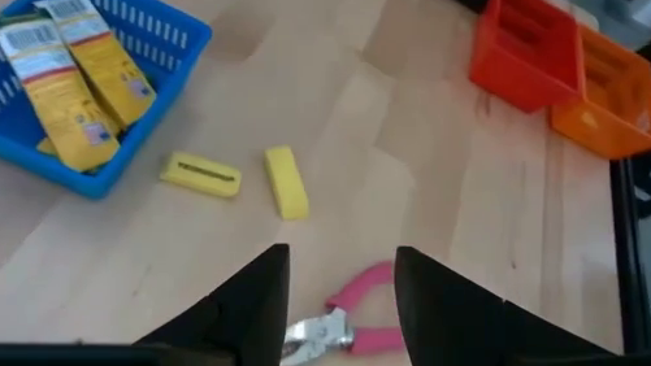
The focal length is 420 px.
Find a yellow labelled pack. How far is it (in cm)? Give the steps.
Pixel: (68, 112)
Endpoints: (32, 100), (80, 74)
Size in the image = √((80 - 32)² + (100 - 74)²) = 55 px
True size ≈ 3.2 cm
Depth = focal length × true size / size in the image = 420 × 3.2 / 55 = 24.4 cm
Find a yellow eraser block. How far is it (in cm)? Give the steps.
Pixel: (281, 166)
Endpoints: (275, 148), (298, 218)
Size in the image = √((298 - 275)² + (218 - 148)²) = 74 px
True size ≈ 5.9 cm
Depth = focal length × true size / size in the image = 420 × 5.9 / 74 = 33.5 cm
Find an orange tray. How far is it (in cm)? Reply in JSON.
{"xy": [611, 121], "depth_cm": 45.4}
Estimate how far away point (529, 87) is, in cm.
46.0
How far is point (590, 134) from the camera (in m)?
0.479
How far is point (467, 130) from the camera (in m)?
0.446
